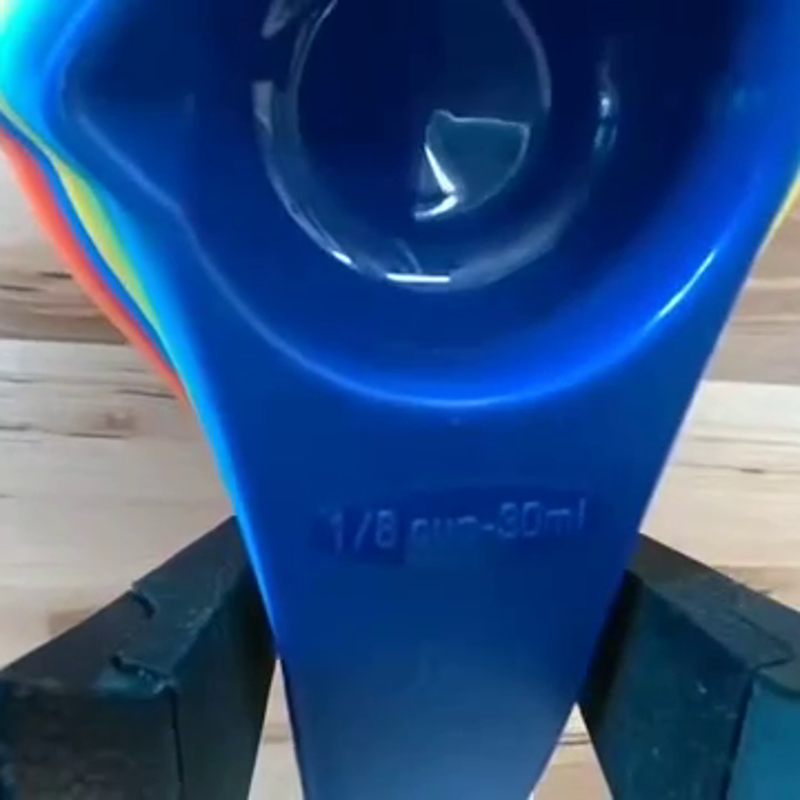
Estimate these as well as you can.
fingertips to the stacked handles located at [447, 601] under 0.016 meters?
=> nope
